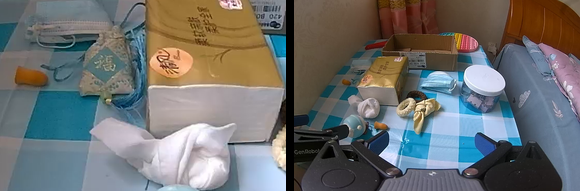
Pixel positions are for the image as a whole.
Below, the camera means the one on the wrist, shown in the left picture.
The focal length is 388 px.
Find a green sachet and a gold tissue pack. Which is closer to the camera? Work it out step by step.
Green sachet: at (104, 69), depth ≈ 33.1 cm
Gold tissue pack: at (209, 61), depth ≈ 27.0 cm
Compare the depths: 27.0 < 33.1
Answer: gold tissue pack
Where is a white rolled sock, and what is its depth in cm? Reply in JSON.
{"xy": [184, 156], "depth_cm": 25.3}
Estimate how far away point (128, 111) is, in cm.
31.5
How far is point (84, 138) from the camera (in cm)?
30.3
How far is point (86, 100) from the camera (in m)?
0.33
